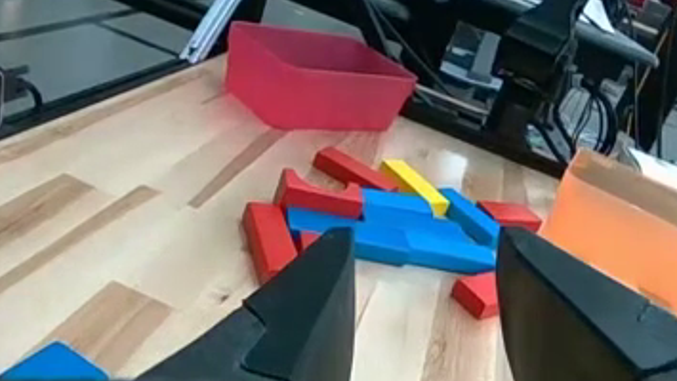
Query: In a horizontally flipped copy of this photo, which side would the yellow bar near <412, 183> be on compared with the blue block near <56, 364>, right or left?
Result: left
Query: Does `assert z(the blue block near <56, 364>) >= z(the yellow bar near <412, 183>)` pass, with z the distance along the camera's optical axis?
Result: no
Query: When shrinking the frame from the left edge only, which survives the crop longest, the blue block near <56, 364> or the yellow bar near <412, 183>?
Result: the yellow bar
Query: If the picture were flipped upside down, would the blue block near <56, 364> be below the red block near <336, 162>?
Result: no
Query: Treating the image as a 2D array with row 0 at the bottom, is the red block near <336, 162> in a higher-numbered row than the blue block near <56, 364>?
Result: yes
